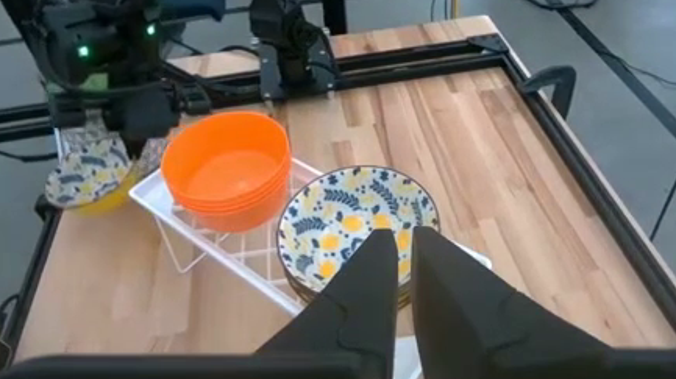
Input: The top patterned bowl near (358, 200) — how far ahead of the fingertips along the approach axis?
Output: Ignoring sideways offset, the top patterned bowl near (358, 200) is ahead of the fingertips along the gripper's pointing direction by 29.7 cm.
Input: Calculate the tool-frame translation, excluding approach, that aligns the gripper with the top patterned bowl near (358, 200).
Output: The alignment correction needed for the top patterned bowl near (358, 200) in the gripper's own frame is 0.9 cm to the left and 12.6 cm down.
